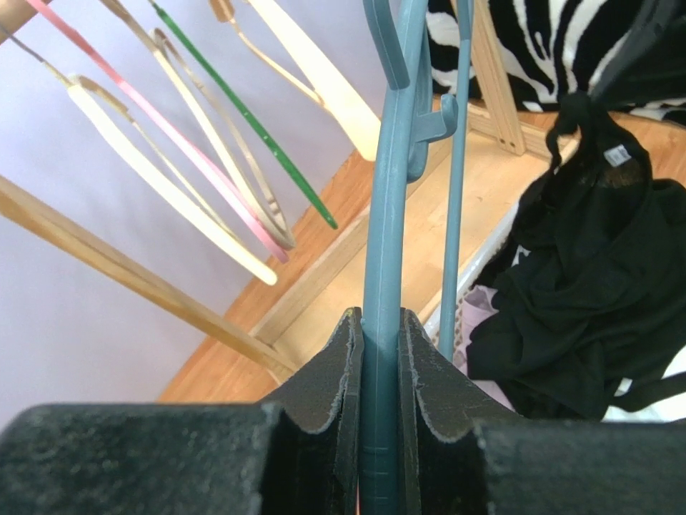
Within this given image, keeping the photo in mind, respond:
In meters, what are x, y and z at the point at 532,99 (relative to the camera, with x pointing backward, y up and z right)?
(-0.795, 0.281, 0.337)

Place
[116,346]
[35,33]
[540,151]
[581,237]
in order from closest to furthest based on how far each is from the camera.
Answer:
[581,237], [35,33], [540,151], [116,346]

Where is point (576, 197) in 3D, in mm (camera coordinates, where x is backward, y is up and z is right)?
(-453, 62, 238)

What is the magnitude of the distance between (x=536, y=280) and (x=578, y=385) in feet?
0.40

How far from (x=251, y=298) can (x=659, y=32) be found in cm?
75.4

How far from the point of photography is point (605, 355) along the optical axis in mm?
410

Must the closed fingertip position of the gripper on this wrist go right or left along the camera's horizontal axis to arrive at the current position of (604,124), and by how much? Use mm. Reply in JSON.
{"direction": "right", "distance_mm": 206}

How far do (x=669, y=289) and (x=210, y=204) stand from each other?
0.68 metres

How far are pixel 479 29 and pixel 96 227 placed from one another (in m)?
0.61

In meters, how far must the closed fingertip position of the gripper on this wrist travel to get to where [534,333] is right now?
0.34

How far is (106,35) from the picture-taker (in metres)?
0.63

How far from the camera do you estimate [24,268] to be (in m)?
0.67

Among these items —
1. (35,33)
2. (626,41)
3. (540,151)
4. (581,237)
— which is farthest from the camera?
(540,151)

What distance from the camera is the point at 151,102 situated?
0.69m

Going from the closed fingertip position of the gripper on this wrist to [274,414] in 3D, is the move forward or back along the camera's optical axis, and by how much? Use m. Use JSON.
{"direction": "back", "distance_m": 0.109}

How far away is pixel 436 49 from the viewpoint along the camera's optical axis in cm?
87.6

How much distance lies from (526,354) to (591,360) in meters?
0.06

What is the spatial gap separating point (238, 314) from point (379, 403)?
80.1cm

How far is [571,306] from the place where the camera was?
17.03 inches

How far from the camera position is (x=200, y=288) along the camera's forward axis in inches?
33.78

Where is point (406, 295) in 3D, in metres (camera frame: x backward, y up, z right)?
(-0.727, -0.060, 0.101)

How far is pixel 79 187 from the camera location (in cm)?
67.4

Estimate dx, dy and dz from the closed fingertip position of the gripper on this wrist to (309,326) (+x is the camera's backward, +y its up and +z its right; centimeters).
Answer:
(-63.8, -9.5, -6.7)

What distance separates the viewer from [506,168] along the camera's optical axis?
764 mm

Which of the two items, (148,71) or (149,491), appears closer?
(149,491)

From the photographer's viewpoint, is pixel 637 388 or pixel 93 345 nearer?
pixel 637 388

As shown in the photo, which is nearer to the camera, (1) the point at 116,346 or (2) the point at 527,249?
(2) the point at 527,249
